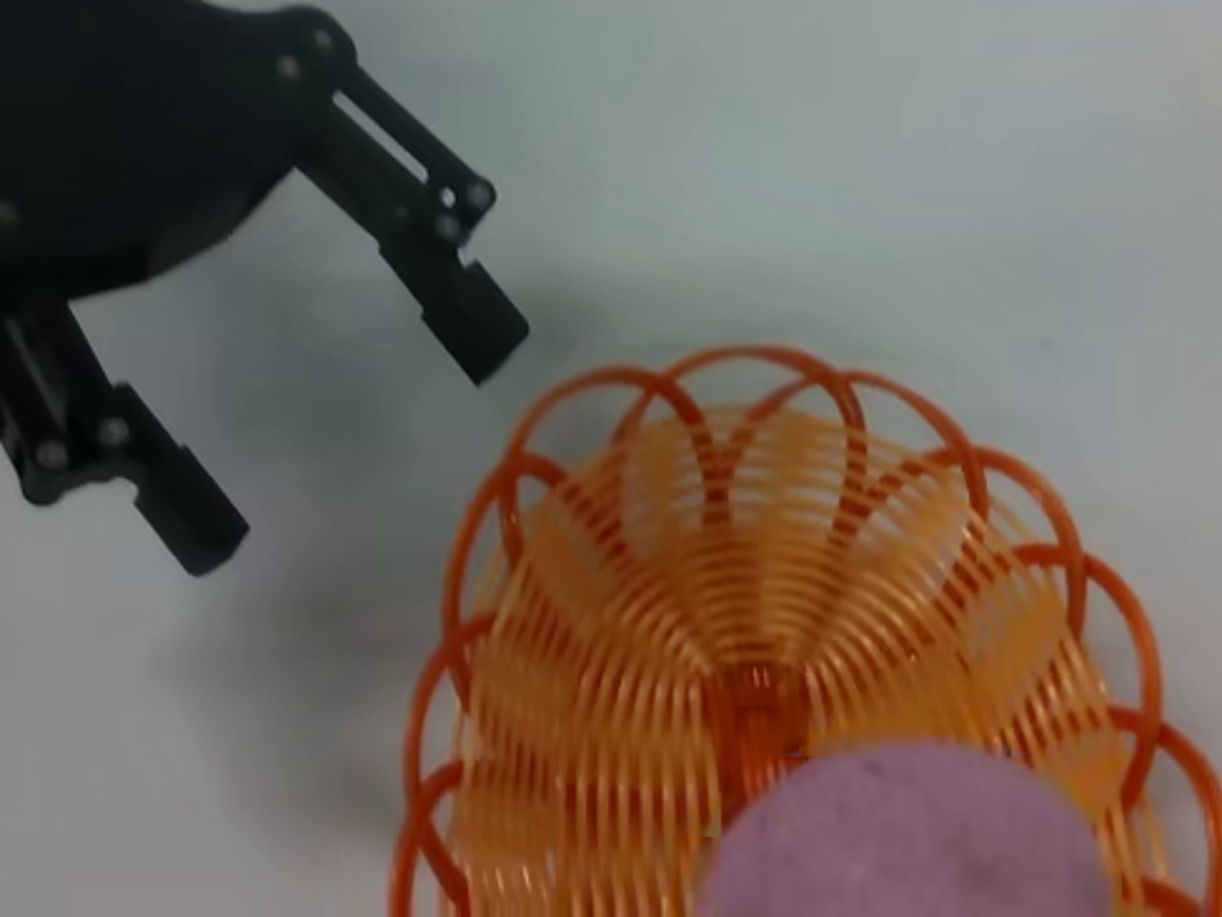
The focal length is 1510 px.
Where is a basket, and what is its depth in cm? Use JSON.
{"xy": [752, 590], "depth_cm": 29.4}
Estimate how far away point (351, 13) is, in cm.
42.3
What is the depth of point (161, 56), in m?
0.259
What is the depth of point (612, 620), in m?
0.286
